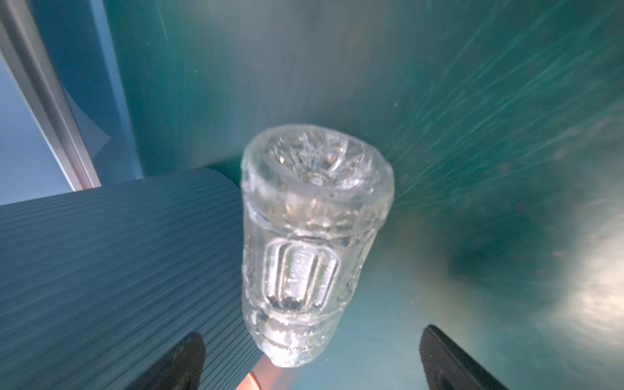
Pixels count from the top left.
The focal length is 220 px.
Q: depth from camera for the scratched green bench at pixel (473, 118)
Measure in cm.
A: ~7.8 centimeters
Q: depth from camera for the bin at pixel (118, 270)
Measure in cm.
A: ~12.7 centimeters
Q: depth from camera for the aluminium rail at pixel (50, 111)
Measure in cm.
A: ~21.9 centimeters
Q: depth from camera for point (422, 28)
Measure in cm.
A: ~7.9 centimeters
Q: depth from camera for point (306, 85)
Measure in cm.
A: ~11.8 centimeters
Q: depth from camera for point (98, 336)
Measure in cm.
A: ~10.8 centimeters
